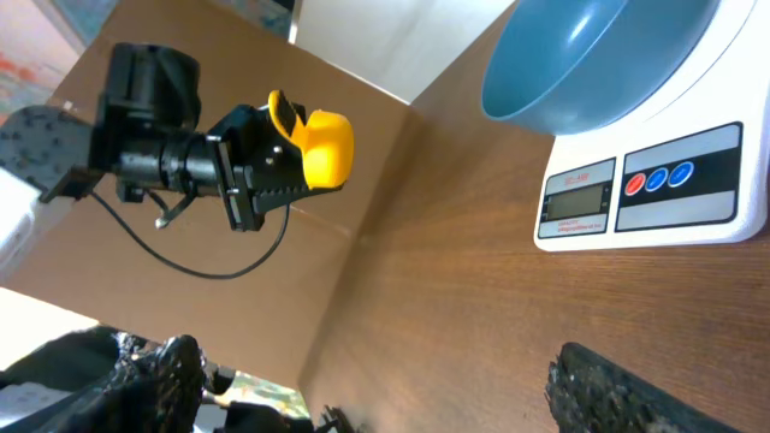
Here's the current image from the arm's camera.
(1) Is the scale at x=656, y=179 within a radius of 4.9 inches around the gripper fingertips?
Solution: Nope.
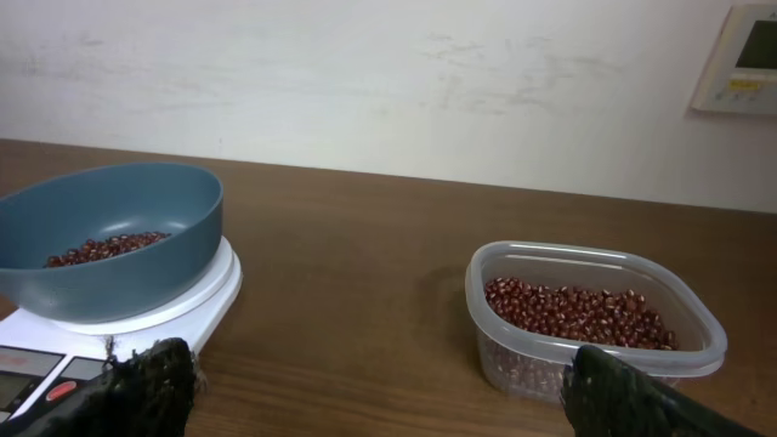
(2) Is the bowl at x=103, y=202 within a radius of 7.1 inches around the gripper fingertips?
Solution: Nope.
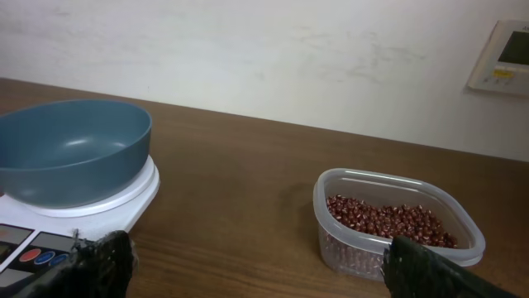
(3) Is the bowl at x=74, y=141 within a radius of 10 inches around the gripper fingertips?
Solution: Nope.
